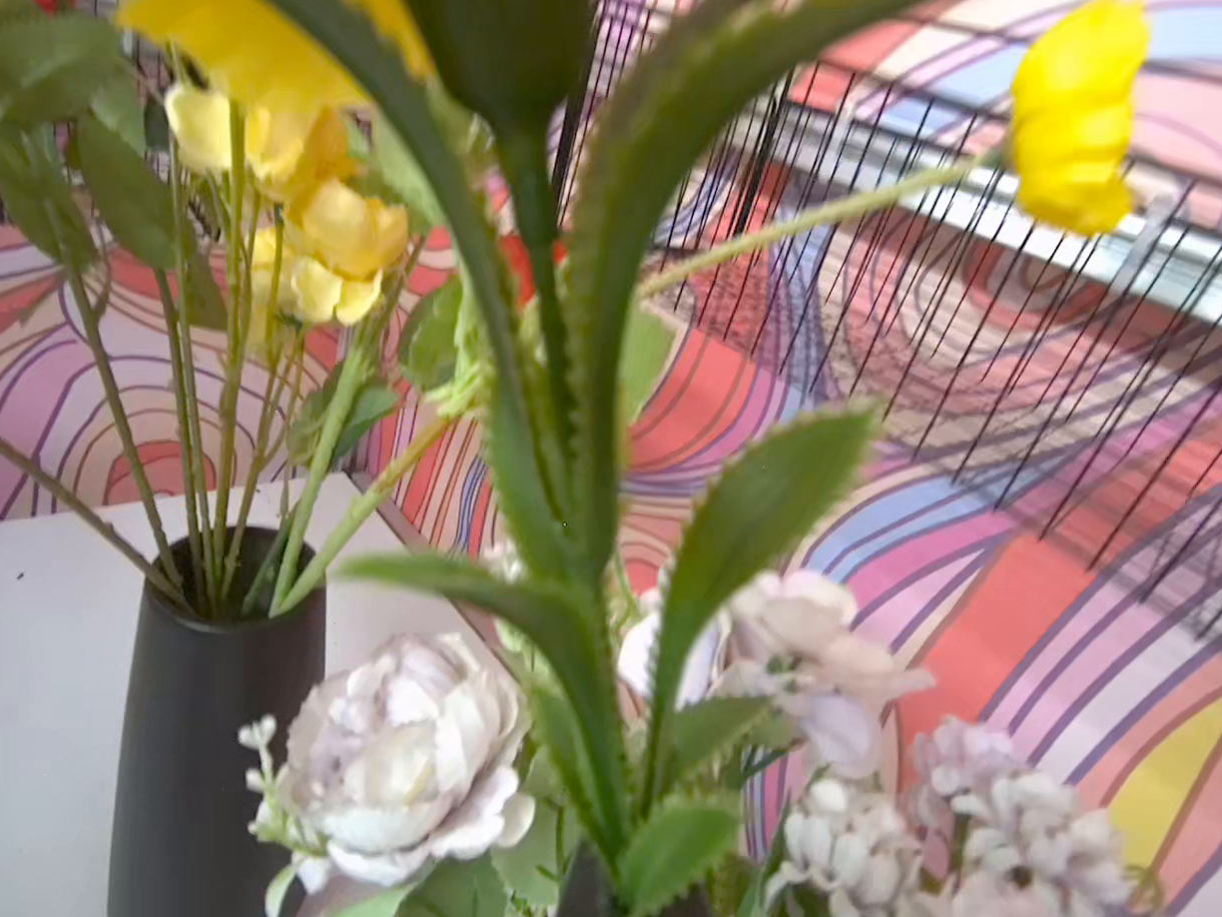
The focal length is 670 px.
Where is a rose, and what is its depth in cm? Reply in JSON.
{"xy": [401, 795], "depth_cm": 15.0}
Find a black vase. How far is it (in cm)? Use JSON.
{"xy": [215, 674], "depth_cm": 28.7}
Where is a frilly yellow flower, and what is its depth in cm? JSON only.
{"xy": [1073, 117], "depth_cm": 12.4}
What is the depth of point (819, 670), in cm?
17.2
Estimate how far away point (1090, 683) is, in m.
0.345
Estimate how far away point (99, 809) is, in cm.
39.9
